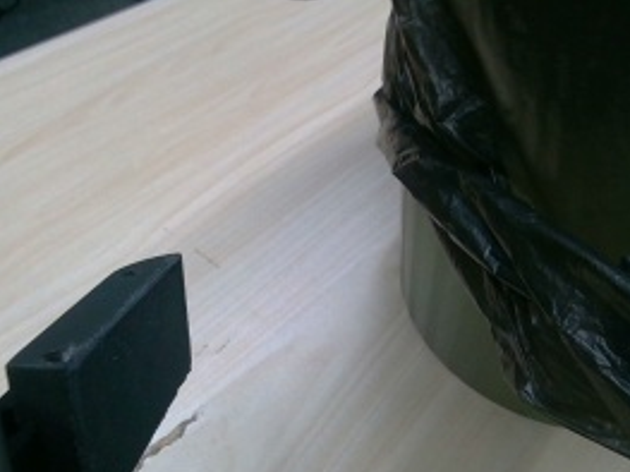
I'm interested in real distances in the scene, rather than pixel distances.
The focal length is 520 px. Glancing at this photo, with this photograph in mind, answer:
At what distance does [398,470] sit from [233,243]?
0.486 ft

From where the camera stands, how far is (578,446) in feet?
0.70

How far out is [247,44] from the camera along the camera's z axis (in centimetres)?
43.7

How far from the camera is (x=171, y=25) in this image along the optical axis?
0.46 m

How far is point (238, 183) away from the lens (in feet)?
1.07

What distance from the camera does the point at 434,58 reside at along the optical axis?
4.56 inches

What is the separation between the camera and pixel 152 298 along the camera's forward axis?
8.5 cm

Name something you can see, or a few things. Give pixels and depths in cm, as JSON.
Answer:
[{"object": "bin", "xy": [444, 319], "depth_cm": 22.5}]

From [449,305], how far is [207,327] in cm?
11.8

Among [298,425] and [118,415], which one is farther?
[298,425]

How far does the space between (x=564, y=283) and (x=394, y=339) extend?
0.557ft

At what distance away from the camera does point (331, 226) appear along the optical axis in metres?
0.30

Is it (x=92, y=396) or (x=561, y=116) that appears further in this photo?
(x=561, y=116)

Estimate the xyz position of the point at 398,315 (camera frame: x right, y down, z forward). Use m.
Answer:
(0.043, 0.040, 0.261)

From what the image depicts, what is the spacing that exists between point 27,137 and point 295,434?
0.27 metres

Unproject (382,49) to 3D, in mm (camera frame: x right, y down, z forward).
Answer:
(56, -155, 431)

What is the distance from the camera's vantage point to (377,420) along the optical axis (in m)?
0.23

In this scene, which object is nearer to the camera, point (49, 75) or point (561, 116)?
point (561, 116)
